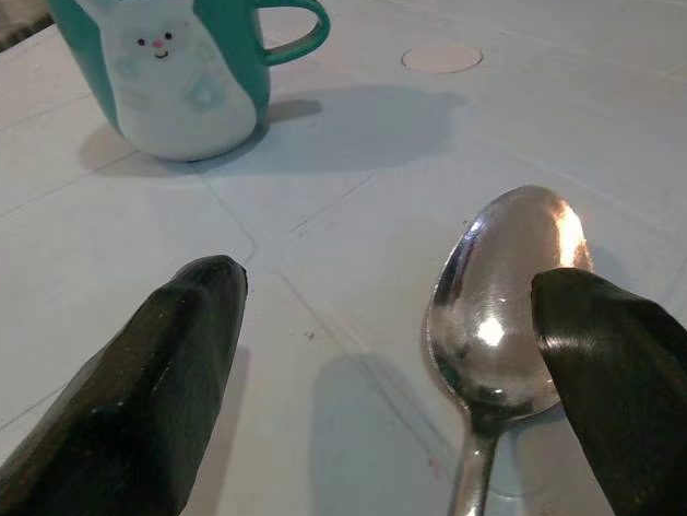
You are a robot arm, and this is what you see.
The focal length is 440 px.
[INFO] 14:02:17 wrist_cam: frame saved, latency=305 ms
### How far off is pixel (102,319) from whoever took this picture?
143 millimeters.

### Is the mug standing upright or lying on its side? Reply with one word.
Upright

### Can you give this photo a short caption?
Gripper over spoon near teal mug

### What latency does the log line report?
305 ms

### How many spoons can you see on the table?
There is one spoon.

